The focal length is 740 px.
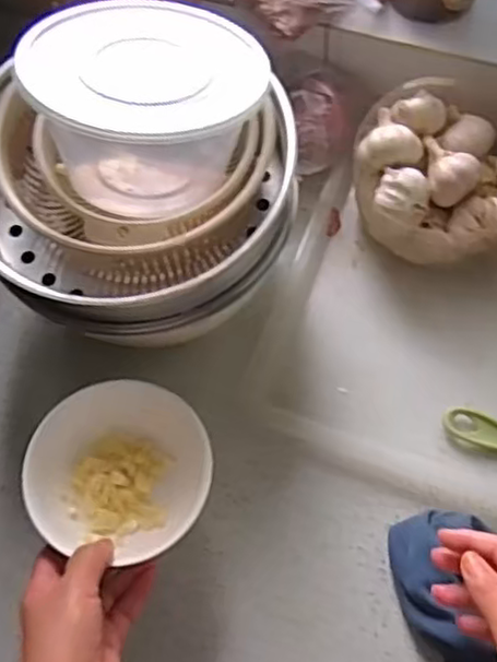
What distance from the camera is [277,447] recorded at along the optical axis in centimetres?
63.1

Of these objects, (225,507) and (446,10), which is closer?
(225,507)

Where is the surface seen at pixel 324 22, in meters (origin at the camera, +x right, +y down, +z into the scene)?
(0.074, -0.300, 0.704)

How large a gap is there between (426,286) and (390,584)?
10.52 inches

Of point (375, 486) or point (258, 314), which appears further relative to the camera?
point (258, 314)

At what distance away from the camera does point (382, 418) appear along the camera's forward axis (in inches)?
24.94

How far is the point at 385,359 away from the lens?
65.6cm

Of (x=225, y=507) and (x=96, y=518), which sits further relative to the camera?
(x=225, y=507)

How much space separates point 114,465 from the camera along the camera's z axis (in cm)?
56.2

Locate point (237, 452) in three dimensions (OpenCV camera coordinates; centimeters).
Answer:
(-0.9, 10.1, 62.8)

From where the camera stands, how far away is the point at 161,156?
0.545 metres

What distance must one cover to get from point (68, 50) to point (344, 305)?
324 mm

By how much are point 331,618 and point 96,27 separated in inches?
18.43

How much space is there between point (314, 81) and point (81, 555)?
1.537 ft

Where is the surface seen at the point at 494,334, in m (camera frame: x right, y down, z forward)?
(0.220, 0.003, 0.659)

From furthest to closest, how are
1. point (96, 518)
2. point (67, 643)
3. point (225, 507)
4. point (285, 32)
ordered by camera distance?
1. point (285, 32)
2. point (225, 507)
3. point (96, 518)
4. point (67, 643)

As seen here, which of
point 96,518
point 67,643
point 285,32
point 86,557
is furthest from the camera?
point 285,32

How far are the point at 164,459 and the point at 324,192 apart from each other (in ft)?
1.025

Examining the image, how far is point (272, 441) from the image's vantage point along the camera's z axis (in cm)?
63.3

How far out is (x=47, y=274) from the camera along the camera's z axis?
59.5cm

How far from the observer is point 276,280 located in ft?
2.248

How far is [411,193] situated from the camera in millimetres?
629

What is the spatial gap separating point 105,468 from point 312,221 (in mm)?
312
